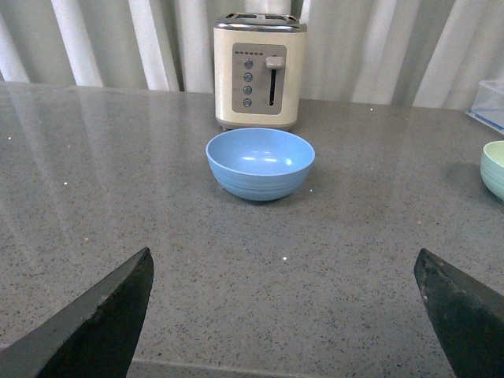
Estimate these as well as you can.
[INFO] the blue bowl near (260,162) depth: 0.457 meters.
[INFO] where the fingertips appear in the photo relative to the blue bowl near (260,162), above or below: Below.
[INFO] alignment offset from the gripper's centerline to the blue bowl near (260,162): 0.004 meters to the right, 0.121 meters down.
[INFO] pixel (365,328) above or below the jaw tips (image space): Below.
